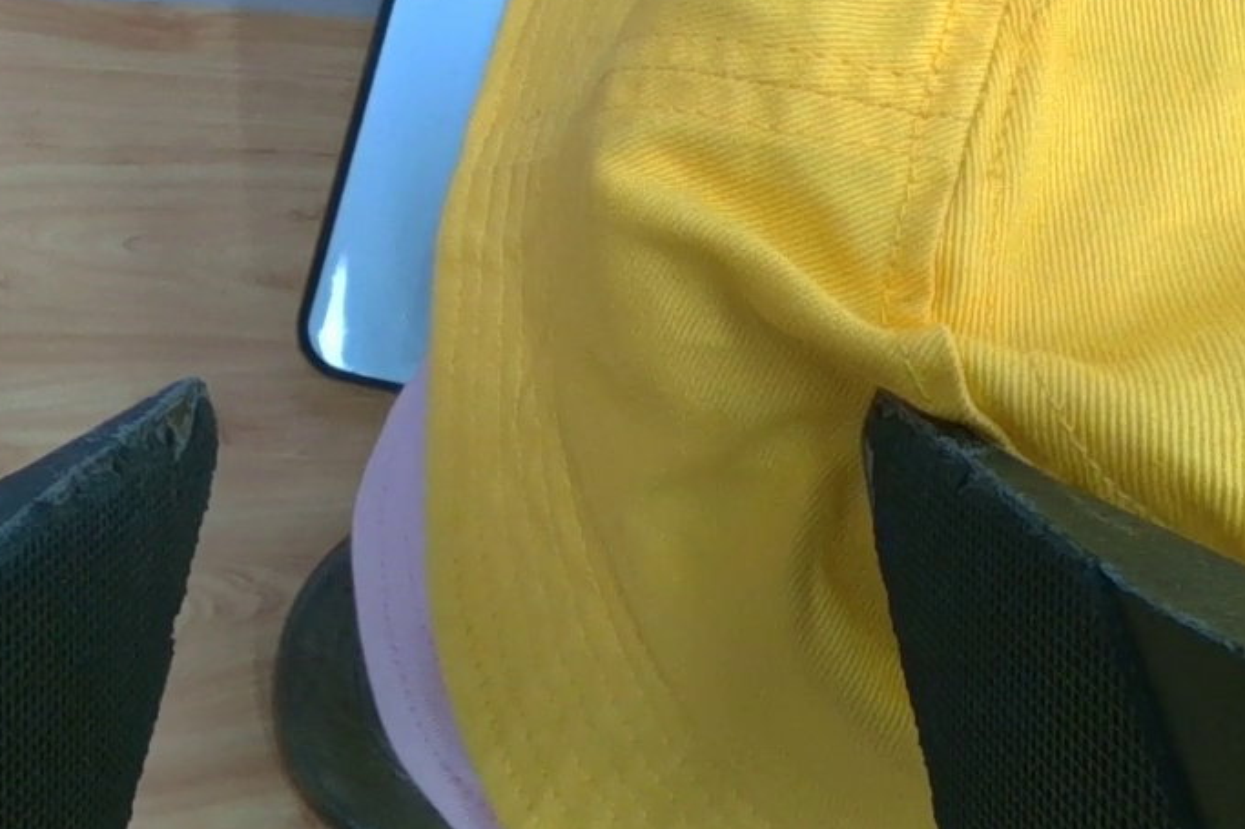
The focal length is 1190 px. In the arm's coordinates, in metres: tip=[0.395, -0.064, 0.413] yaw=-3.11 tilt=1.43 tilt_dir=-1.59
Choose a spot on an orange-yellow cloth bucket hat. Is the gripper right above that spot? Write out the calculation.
Orange-yellow cloth bucket hat: at (1114, 197)
Going straight down, the gripper lands at: (481, 482)
Offset right in the picture ≈ 0.053 m
Offset up in the picture ≈ 0.013 m
Picture right, in the arm's axes = (cos(yaw), sin(yaw)) = (cos(-3.11), sin(-3.11)) = (-1.000, -0.032)
Picture up, in the arm's axes = (-sin(yaw), cos(yaw)) = (0.032, -1.000)
Move = offset right × picture right + offset up × picture up = 0.053 × (-1.000, -0.032) + 0.013 × (0.032, -1.000) = (-0.053, -0.015) m
New position = tip + move = (0.395, -0.064) + (-0.053, -0.015) = (0.342, -0.079) m
Distance to move = √((-0.053)² + (-0.015)²) = 0.055 m
Lined up (within 0.02 m)? 0.055 ≥ 0.02, so no
